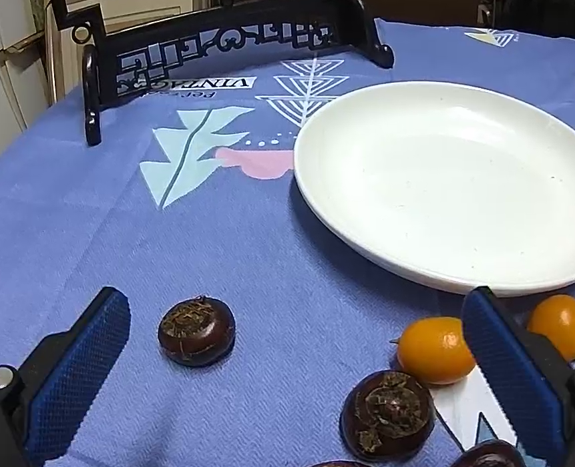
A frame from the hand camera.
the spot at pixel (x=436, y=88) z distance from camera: 0.36 m
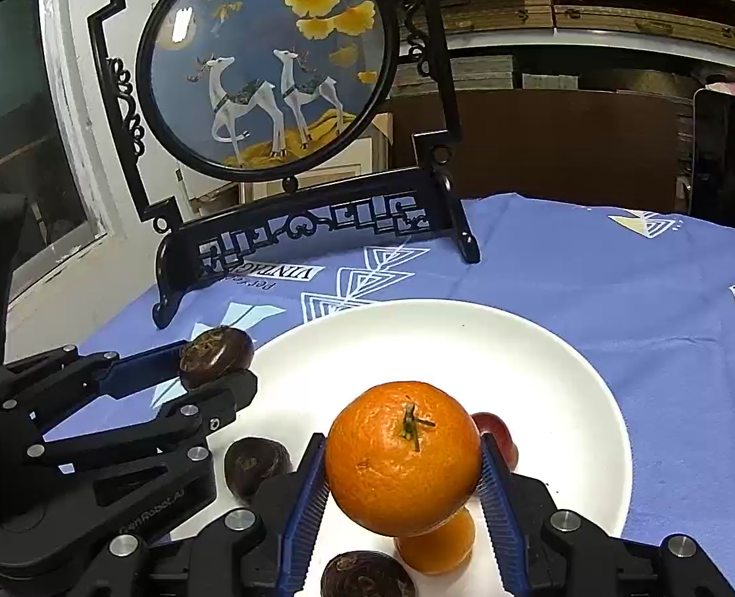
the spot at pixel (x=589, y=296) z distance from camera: 0.32 m
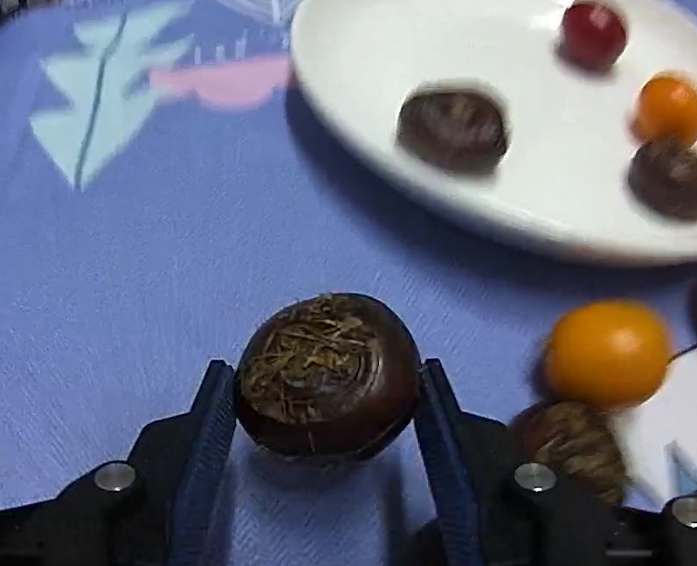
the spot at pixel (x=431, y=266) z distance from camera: 0.19 m
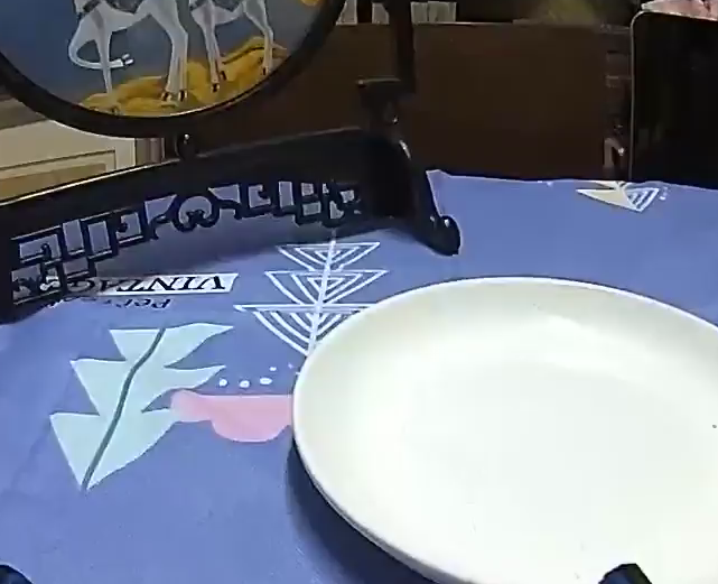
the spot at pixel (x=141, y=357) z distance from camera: 0.42 m
